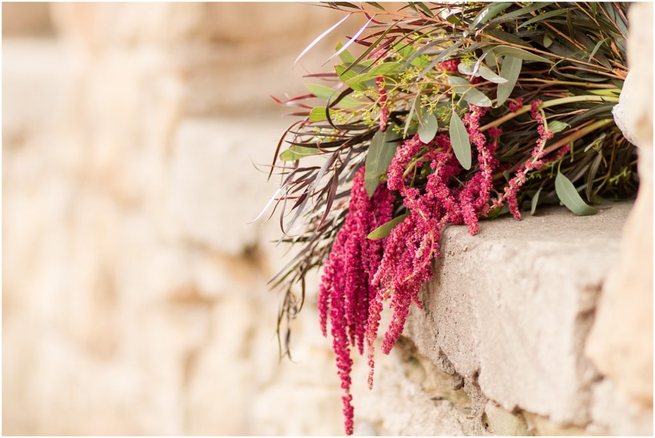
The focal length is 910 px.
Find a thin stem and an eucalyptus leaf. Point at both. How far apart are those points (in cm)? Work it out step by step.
Thin stem: at (548, 105), depth: about 95.5 cm
Eucalyptus leaf: at (378, 159), depth: about 92.7 cm
Gap in the image plane: about 19.0 cm
Depth gap = 95.5 - 92.7 = 2.8 cm
Straight-line distance = sqrt(gap in the image plane^2 + depth gap^2) = sqrt(19.0^2 + 2.8^2) = 19.2 cm
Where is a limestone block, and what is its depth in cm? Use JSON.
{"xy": [520, 307], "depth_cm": 79.4}
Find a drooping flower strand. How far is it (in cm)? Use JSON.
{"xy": [526, 166], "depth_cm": 91.8}
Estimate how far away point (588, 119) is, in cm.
97.2
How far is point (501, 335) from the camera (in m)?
0.82
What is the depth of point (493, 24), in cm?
93.1
